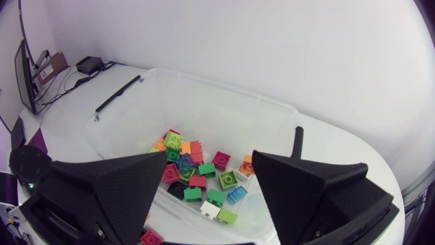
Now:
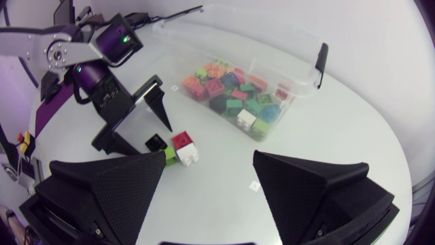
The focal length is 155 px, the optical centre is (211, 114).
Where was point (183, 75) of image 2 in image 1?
hidden
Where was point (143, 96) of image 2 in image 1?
hidden
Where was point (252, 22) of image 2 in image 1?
[203, 93]
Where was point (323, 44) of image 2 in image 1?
[298, 130]
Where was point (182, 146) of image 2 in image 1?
[152, 243]
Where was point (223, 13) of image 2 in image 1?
[167, 80]
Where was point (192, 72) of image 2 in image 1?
hidden
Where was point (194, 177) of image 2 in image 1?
out of view
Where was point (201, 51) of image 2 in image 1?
hidden
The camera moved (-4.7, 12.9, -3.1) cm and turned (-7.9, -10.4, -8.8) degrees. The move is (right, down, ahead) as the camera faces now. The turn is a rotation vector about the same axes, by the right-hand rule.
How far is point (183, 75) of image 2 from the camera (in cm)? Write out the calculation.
In image 1: hidden, so can't triangulate
Depth ~ 30.6 cm
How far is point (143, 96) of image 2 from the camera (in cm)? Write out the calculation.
In image 1: hidden, so can't triangulate
Depth ~ 23.8 cm
